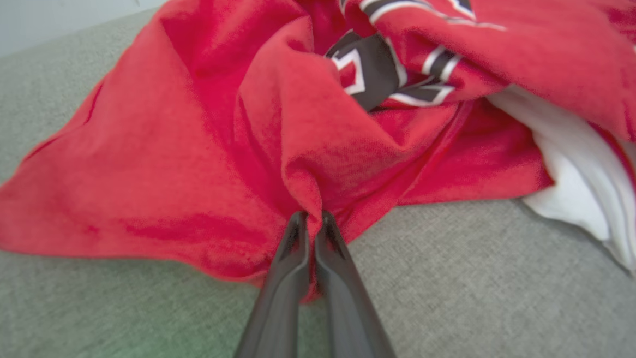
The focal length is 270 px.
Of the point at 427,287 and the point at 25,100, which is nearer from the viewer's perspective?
the point at 427,287

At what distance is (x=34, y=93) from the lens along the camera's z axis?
5.04 inches

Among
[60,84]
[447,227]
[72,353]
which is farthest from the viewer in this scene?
[60,84]

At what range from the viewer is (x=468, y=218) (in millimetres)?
114

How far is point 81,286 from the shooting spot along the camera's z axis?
7.8 cm

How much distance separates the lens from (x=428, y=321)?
9.0 centimetres

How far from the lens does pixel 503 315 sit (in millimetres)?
96

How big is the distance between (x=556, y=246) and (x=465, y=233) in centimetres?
4.2

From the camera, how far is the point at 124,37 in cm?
16.2

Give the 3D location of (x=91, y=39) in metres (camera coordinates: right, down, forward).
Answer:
(-0.140, -0.087, 0.159)

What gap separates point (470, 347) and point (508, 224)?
0.055 meters

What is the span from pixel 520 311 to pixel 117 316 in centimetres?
14.1

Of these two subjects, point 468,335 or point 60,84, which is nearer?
point 468,335

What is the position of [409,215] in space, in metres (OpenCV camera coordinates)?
(0.038, 0.016, 0.112)

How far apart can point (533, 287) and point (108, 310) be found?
153mm

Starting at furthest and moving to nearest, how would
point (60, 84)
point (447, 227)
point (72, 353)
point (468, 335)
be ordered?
1. point (60, 84)
2. point (447, 227)
3. point (468, 335)
4. point (72, 353)

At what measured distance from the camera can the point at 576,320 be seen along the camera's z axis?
99mm

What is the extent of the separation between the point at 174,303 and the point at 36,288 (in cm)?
4.6

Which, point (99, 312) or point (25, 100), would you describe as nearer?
point (99, 312)

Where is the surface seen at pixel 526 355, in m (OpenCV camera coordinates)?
(0.075, 0.063, 0.090)

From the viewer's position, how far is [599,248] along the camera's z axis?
115mm

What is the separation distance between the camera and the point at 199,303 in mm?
81

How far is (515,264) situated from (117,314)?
0.478 ft
